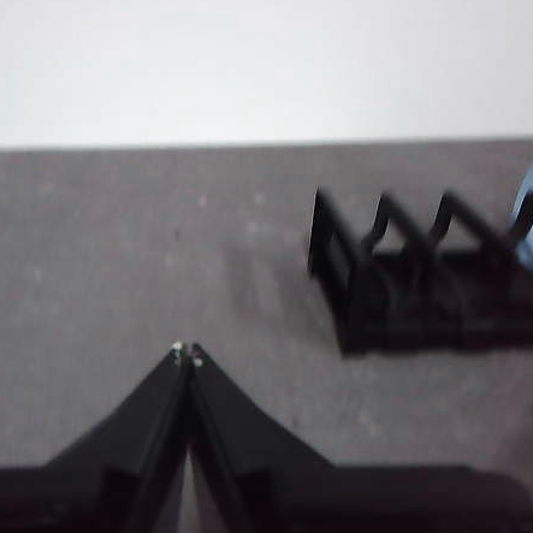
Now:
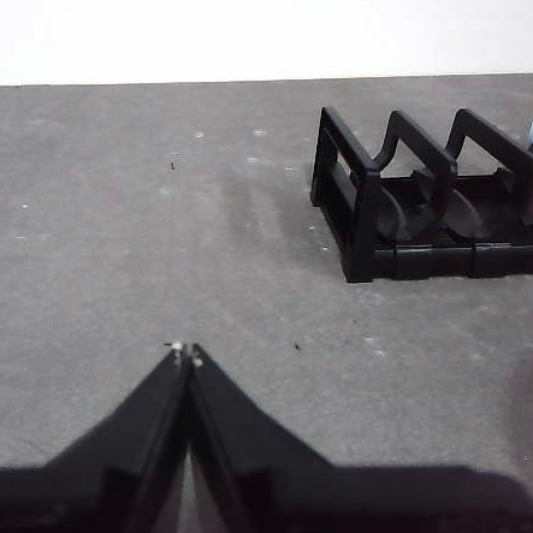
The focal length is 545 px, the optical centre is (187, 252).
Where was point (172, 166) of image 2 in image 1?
[177, 234]
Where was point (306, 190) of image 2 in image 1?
[303, 261]
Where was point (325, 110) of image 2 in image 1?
[320, 190]
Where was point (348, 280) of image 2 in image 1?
[343, 355]
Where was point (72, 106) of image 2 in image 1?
[82, 170]
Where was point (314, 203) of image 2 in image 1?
[311, 276]
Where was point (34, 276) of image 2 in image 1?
[48, 348]
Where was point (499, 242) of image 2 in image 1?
[485, 320]
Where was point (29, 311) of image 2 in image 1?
[43, 384]
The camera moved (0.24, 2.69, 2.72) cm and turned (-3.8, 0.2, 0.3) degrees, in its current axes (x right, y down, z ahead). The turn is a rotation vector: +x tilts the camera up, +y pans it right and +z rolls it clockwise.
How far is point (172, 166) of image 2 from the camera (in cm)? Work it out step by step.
Match in image 1: (177, 234)
Lens distortion: small
Without the rotation = (177, 234) rotated by (3.8, -0.2, -0.3) degrees = (175, 198)
Shift in y = 198 - 166 = 32 px
Pixels from centre = 198 - 252 = -54 px
Depth = (focal length × move down - pixels from centre × move ahead) / shift = (545 × 2.69 - (-54) × 2.72) / 32 = (1466.05 - (-146.88)) / 32 = 1612.93 / 32 = 50.4 cm
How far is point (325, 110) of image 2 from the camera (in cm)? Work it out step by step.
Match in image 1: (320, 190)
Lens distortion: small
Without the rotation = (320, 190) rotated by (3.8, -0.2, -0.3) degrees = (319, 152)
Shift in y = 152 - 110 = 42 px
Pixels from centre = 152 - 252 = -100 px
Depth = (focal length × move down - pixels from centre × move ahead) / shift = (545 × 2.69 - (-100) × 2.72) / 42 = (1466.05 - (-272)) / 42 = 1738.05 / 42 = 41.4 cm
